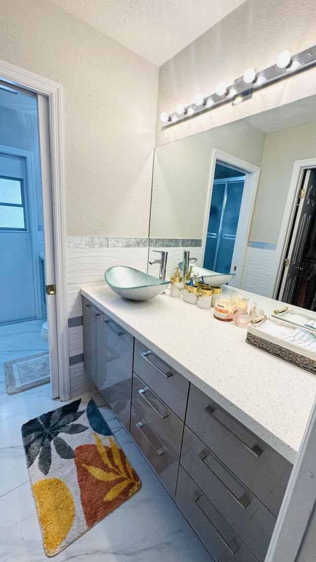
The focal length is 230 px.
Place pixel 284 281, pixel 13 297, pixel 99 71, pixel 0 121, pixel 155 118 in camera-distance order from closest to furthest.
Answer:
1. pixel 284 281
2. pixel 99 71
3. pixel 155 118
4. pixel 0 121
5. pixel 13 297

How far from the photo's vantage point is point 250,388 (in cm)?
70

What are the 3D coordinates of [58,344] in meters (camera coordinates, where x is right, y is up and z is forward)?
(-0.69, -0.44, 1.60)

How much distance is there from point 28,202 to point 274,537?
124 inches

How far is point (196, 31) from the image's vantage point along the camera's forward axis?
1.27 metres

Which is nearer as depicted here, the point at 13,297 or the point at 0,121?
the point at 0,121

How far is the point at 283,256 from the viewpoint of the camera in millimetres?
1079

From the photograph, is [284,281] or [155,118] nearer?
[284,281]

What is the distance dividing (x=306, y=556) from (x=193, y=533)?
979mm

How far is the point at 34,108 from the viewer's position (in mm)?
2342

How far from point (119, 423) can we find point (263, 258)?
1.39 metres

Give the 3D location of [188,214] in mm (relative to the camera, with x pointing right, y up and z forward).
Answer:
(209, 457, 1604)

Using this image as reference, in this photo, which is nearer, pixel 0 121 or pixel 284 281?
pixel 284 281

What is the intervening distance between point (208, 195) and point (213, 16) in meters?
0.85

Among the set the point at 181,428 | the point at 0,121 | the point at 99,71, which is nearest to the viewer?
the point at 181,428

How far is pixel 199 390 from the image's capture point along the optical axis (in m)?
0.77

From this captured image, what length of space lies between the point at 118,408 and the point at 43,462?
1.60 ft

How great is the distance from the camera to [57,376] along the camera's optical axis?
1675mm

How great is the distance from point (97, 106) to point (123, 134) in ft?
0.68

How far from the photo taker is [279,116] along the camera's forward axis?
1049mm

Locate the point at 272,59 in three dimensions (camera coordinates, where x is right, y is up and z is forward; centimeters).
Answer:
(50, 96, 101)

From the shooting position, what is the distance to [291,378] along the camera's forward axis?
2.52 feet

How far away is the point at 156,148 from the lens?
169cm
